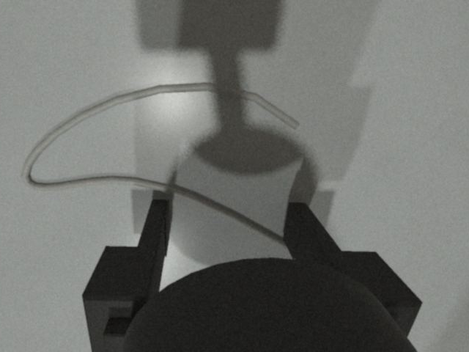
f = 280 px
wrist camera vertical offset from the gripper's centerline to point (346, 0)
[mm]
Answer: Up 100 mm
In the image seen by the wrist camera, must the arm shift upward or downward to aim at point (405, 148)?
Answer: Up
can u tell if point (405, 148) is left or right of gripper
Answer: Right
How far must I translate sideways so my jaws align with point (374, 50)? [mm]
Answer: Right 60 mm
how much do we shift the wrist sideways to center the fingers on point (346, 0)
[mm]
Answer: Right 44 mm
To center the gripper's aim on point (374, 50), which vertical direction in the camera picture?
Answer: Up
